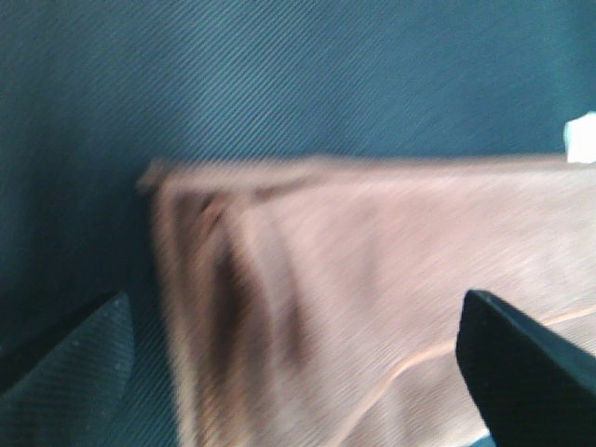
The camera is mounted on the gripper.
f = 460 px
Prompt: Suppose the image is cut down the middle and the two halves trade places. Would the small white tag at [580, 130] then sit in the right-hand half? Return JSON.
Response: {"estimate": "no"}

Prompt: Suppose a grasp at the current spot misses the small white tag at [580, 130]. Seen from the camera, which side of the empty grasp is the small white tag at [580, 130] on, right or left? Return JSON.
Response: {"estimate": "right"}

